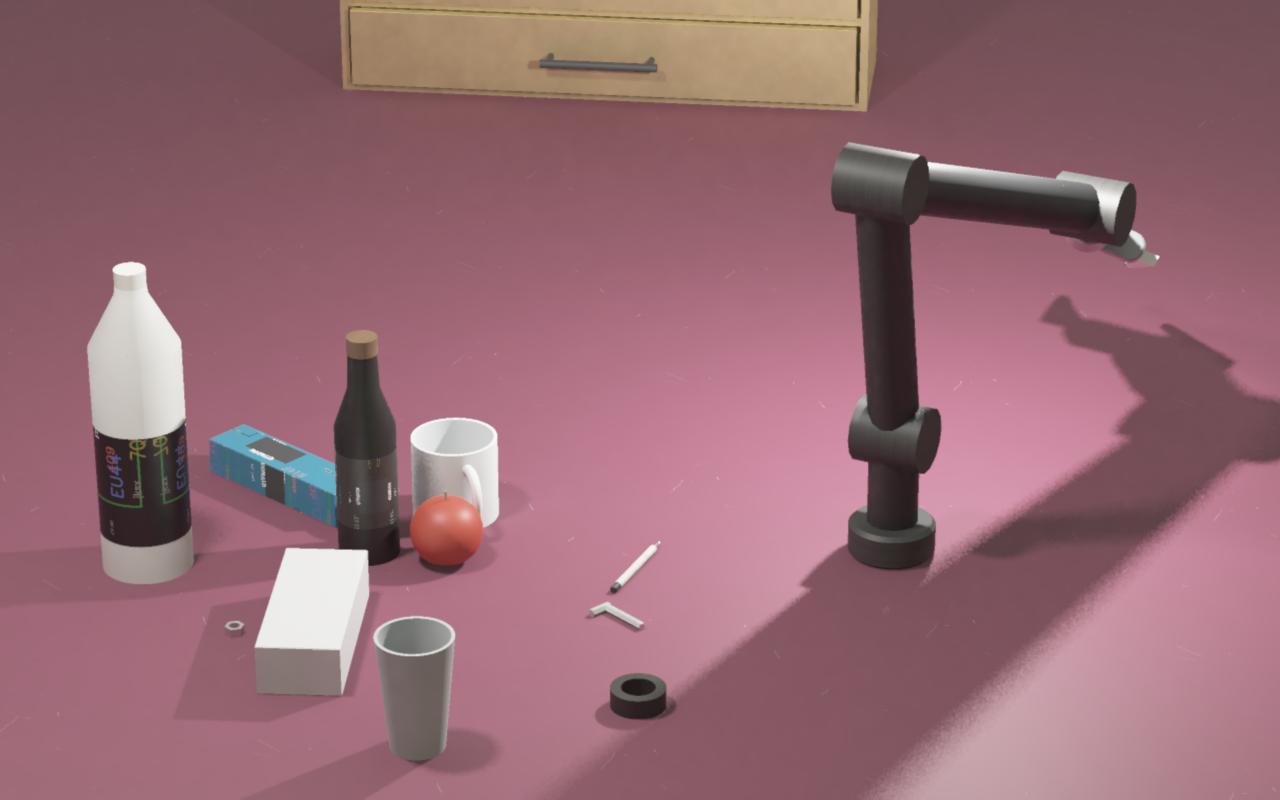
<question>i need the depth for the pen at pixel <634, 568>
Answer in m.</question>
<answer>3.59 m</answer>
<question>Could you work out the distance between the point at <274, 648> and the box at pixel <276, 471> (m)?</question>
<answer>0.39 m</answer>
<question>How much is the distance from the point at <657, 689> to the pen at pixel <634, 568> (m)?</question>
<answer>0.26 m</answer>
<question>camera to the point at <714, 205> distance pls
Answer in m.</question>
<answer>4.43 m</answer>
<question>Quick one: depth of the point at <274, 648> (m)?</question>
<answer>3.36 m</answer>
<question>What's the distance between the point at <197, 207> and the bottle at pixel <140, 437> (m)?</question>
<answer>0.96 m</answer>
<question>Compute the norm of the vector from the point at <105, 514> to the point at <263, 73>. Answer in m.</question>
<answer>1.39 m</answer>
